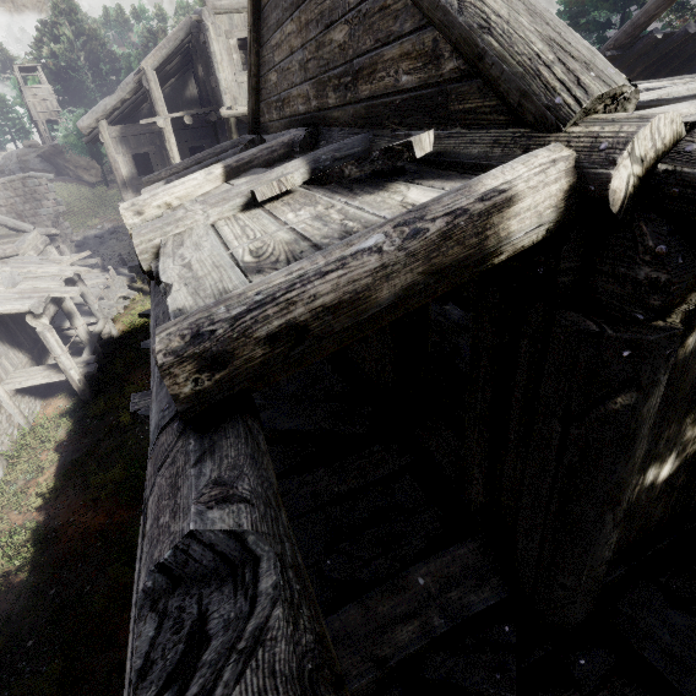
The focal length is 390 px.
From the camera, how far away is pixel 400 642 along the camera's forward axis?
274 cm

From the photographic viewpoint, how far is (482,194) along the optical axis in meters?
1.76

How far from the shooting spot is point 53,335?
12.1 m

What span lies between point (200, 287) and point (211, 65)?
15.7m

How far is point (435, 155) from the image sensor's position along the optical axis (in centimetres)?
278

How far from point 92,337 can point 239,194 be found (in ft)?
47.0

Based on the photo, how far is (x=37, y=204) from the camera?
2446 cm

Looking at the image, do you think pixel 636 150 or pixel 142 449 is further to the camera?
pixel 142 449

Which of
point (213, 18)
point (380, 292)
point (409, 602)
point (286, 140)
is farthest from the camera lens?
point (213, 18)

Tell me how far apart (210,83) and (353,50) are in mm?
14433

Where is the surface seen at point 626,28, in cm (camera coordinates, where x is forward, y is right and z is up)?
(953, 670, 769)

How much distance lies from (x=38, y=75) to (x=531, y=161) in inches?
2971

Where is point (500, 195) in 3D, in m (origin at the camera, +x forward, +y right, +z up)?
(1.78, 0.69, 0.69)

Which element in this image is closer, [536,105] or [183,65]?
[536,105]

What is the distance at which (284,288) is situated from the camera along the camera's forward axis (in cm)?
156

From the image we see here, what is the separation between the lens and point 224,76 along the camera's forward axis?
43.7 feet

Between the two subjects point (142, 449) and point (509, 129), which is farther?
point (142, 449)

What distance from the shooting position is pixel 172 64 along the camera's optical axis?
57.6 ft

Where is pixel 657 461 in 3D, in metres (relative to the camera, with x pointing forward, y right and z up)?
(2.57, 2.01, -0.74)

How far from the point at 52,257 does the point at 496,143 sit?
17.8 m

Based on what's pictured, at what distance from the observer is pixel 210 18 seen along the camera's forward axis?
495 inches

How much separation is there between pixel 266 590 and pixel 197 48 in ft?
61.1

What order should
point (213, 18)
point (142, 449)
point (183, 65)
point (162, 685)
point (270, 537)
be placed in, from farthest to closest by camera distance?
point (183, 65), point (213, 18), point (142, 449), point (270, 537), point (162, 685)
